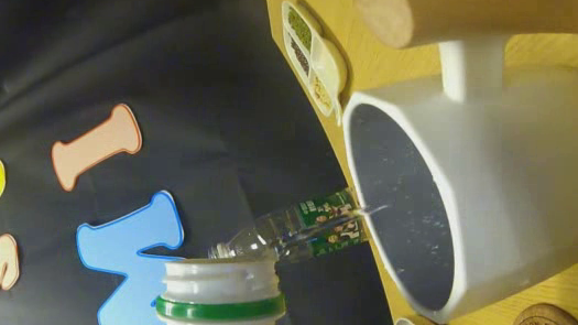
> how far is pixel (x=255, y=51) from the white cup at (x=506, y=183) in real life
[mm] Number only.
1006
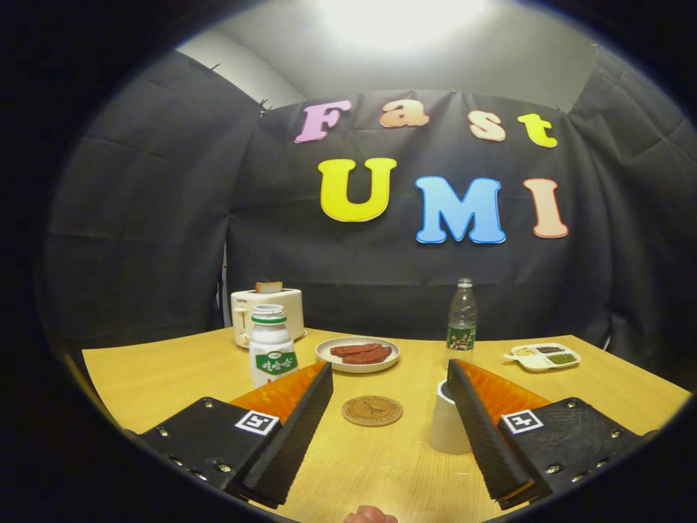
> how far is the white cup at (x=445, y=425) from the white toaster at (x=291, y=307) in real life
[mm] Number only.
552
